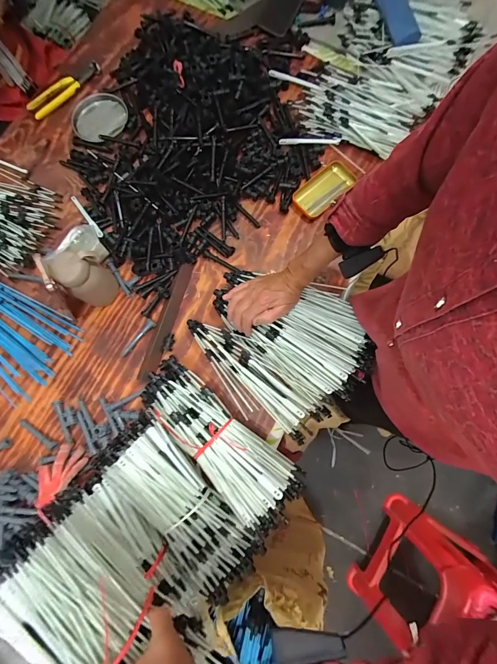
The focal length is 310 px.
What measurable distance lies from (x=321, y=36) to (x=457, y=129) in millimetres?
856

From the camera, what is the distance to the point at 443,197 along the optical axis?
0.258 metres

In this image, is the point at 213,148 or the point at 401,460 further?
the point at 401,460

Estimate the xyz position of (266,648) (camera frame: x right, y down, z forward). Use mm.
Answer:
(35, 617, 602)

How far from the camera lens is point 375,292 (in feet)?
2.028

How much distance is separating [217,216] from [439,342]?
22.95 inches

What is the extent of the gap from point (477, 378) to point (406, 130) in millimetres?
768

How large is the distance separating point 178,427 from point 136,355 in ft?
0.686

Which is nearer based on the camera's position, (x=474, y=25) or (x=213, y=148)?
(x=213, y=148)

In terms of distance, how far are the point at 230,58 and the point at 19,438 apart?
101.4 cm

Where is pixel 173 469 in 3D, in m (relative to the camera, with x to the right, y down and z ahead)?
(-0.131, 0.241, 0.540)

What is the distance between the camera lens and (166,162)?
70.4 centimetres

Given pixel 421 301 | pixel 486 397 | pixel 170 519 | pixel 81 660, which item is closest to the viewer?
pixel 486 397

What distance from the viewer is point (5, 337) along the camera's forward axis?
2.099ft

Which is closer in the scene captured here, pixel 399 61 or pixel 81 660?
pixel 81 660

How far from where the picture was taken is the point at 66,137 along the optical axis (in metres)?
0.793

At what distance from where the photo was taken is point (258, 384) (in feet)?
1.959

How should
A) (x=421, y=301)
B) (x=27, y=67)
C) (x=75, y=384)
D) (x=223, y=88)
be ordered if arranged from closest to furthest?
(x=421, y=301) < (x=75, y=384) < (x=223, y=88) < (x=27, y=67)

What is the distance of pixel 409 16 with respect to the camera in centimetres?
81.9

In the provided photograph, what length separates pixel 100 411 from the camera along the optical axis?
64.1 cm

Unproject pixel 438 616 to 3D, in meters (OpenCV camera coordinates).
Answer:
(0.526, 0.788, 0.855)

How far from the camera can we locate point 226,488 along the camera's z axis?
1.729 feet

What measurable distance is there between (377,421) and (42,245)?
0.949m
